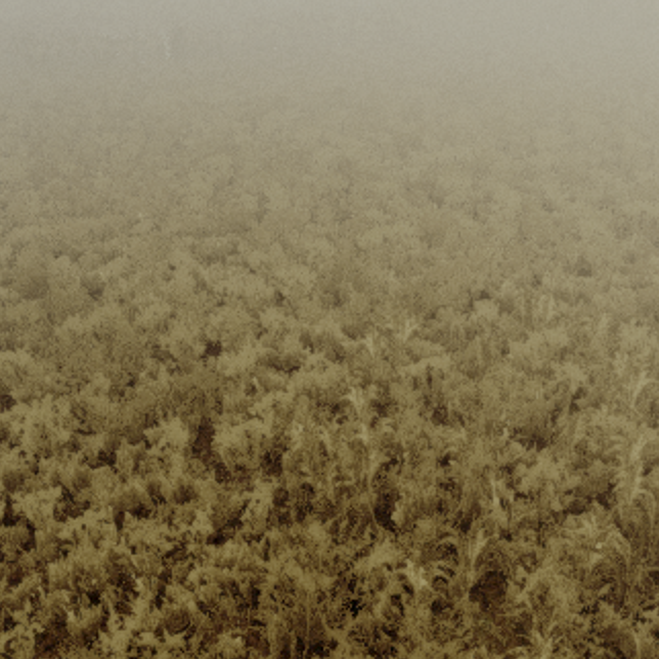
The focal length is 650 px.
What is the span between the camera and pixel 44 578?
5959 millimetres

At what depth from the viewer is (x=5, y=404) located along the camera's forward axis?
8.20m

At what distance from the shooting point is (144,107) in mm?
21067

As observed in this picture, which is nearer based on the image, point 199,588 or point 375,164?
point 199,588

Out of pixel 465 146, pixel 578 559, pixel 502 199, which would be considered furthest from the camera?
pixel 465 146

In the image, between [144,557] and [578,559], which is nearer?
[578,559]

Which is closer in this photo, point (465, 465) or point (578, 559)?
point (578, 559)

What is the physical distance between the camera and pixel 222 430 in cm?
717

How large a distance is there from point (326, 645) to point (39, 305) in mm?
6281

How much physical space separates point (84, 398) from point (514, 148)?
11.0m

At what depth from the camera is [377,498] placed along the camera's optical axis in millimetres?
6297

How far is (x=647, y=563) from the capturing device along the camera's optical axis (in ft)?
18.1

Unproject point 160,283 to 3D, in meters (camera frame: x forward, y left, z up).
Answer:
(9.78, 2.52, 0.72)

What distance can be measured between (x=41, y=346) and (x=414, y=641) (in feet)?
18.7

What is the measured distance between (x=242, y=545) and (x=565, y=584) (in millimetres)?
2541

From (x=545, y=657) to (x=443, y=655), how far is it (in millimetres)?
664

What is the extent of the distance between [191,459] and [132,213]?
6996 mm

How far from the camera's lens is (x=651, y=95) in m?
18.1

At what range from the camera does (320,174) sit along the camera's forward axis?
14213mm

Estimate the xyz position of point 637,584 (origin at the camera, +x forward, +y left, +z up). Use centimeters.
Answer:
(504, -229, -187)

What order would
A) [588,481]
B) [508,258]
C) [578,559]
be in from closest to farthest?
[578,559] → [588,481] → [508,258]

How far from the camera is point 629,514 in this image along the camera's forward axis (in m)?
5.66

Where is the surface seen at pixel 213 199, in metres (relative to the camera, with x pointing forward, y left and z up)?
(13.20, 2.35, 2.69)
